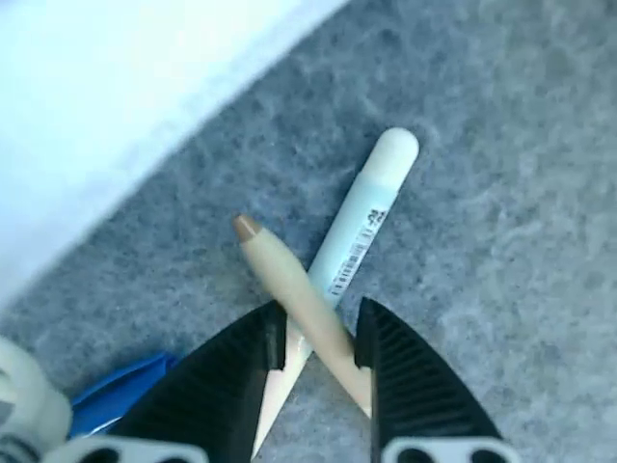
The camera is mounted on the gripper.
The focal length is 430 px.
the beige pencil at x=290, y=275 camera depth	11.9 centimeters
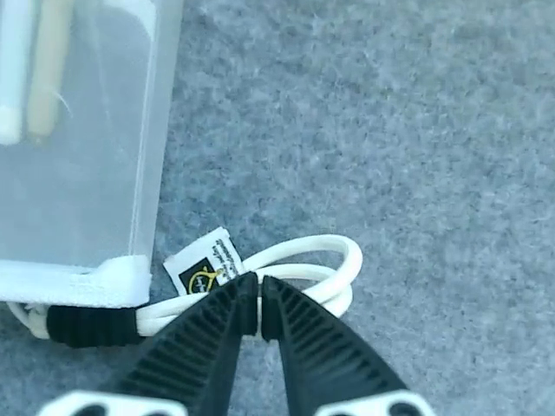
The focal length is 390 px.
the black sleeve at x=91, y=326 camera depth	15.1 centimeters
